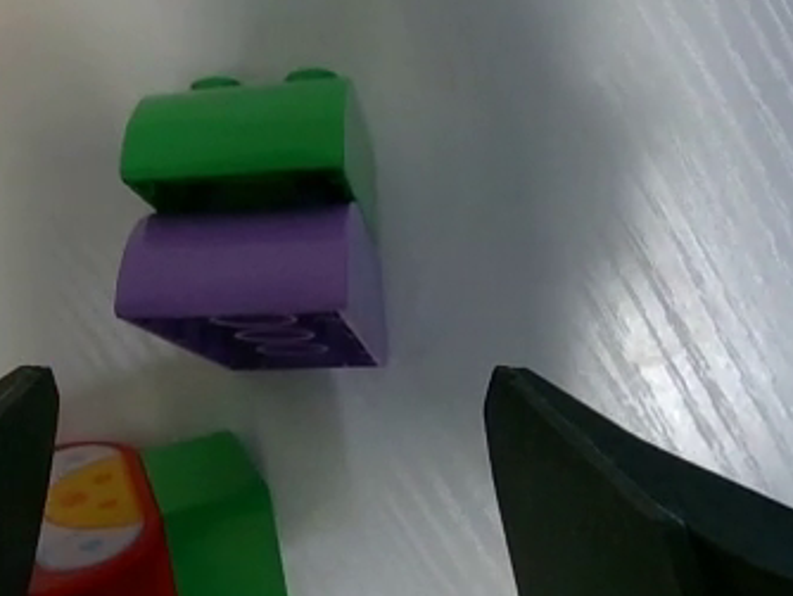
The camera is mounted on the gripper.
Seen from the camera, the purple brick @ 255,290 lies at a depth of 12.5 centimetres.
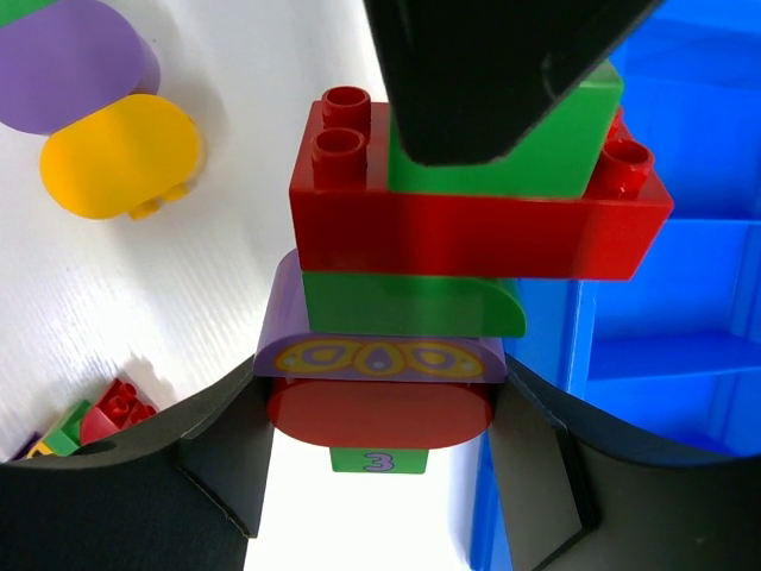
Seen from the camera, the purple brick @ 73,58 lies at a depth of 17.9 centimetres.
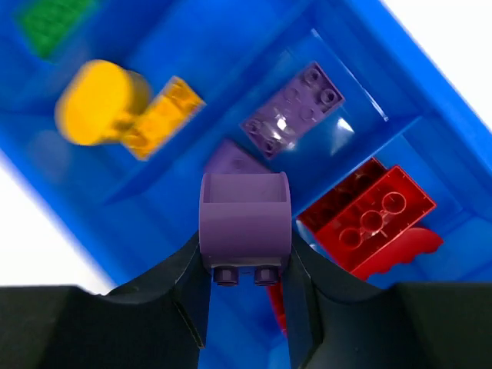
Seen from the camera, the green lego @ 47,21 lies at a depth of 21.2 centimetres.
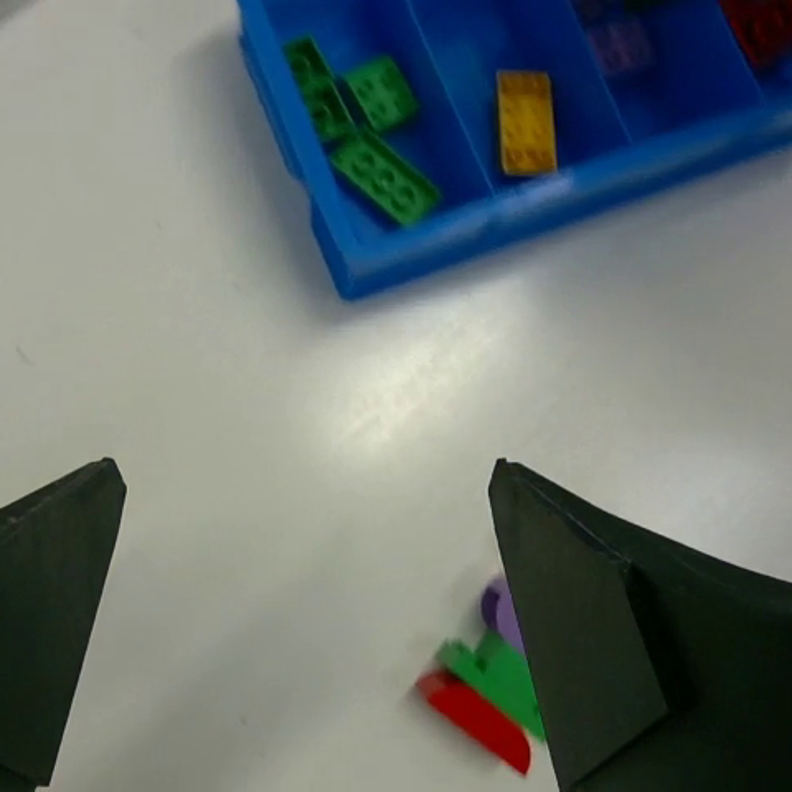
Seen from the camera, the blue bin @ 636,157 lies at a depth of 31.8 centimetres.
